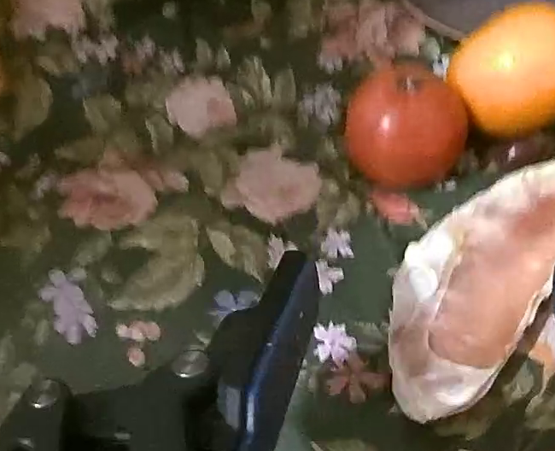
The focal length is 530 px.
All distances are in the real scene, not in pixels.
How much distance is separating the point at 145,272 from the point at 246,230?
0.131 ft

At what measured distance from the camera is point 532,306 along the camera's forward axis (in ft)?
0.445

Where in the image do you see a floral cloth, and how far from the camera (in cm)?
(164, 194), 20.6 cm

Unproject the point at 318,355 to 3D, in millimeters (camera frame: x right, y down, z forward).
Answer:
(10, 38, 153)

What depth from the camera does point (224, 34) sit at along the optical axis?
0.936 feet

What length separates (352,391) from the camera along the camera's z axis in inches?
5.67

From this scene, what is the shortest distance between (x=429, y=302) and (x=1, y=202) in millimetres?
196

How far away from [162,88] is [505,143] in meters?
0.172

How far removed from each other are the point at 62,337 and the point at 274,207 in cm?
9.3

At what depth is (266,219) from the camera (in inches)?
7.62

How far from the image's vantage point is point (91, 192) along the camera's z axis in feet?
0.691

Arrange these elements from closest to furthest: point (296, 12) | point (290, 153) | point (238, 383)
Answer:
point (238, 383) < point (290, 153) < point (296, 12)

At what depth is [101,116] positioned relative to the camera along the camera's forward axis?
0.256 m

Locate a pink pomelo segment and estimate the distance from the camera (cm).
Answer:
(497, 262), 14.5 cm

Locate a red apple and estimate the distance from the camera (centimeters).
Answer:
(407, 125), 18.0 centimeters

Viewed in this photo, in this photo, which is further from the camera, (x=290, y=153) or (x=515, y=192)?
(x=290, y=153)

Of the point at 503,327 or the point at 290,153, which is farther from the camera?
the point at 290,153

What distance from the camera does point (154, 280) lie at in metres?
0.176

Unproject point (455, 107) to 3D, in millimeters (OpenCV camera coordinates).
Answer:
(66, -44, 184)

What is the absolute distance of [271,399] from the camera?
0.087m
